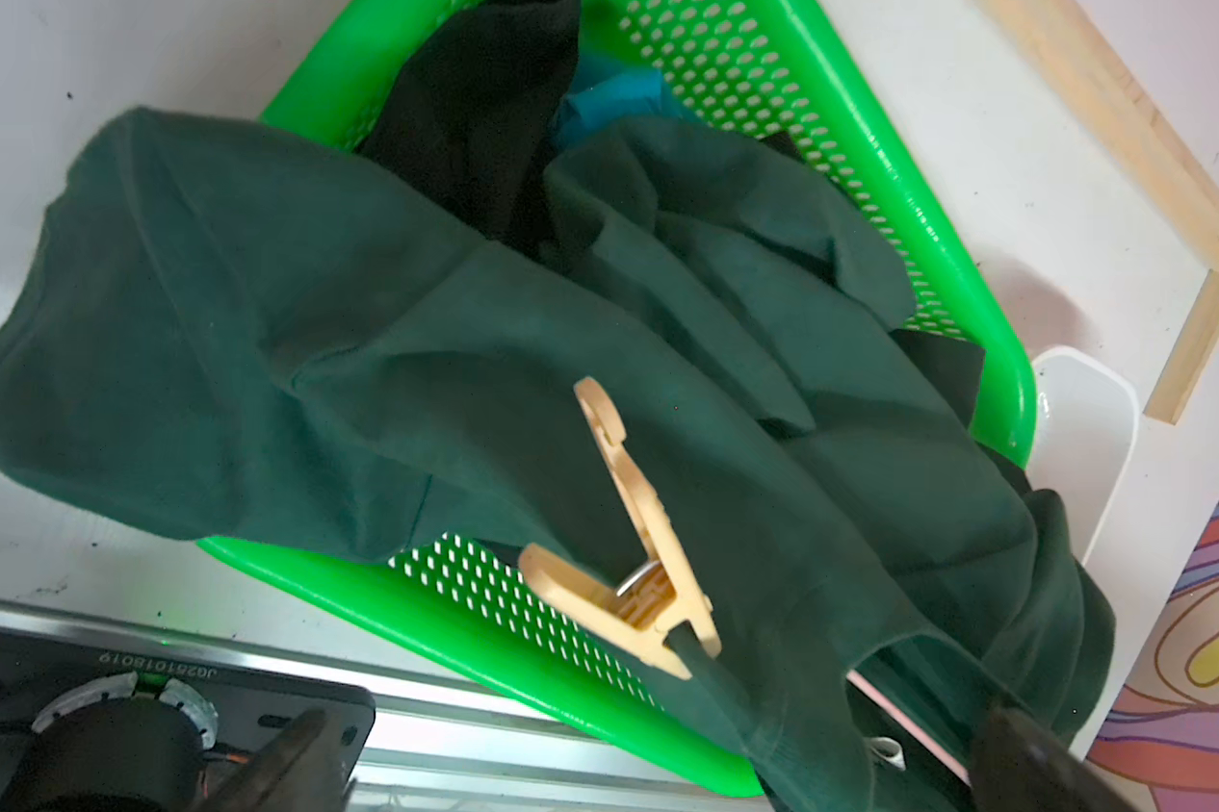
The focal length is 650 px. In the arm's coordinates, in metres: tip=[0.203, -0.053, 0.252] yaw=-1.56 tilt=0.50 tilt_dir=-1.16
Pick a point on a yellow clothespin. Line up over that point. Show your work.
Yellow clothespin: pixel (676, 601)
Going straight down, the gripper lands at: (421, 361)
Gap right in the image ~ 0.024 m
Gap up in the image ~ -0.005 m
Image right, in the arm's axes = (cos(yaw), sin(yaw)) = (cos(-1.56), sin(-1.56)) = (0.011, -1.000)
Image up, in the arm's axes = (-sin(yaw), cos(yaw)) = (1.000, 0.011)
Move = gap right * image right + gap up * image up = 0.024 * (0.011, -1.000) + (-0.005) * (1.000, 0.011) = (-0.005, -0.024) m
Target = tip + move = (0.203, -0.053) + (-0.005, -0.024) = (0.198, -0.077) m
Distance to move = sqrt((-0.005)**2 + (-0.024)**2) = 0.025 m
Lined up already (within 0.02 m)? 0.025 >= 0.02, so no
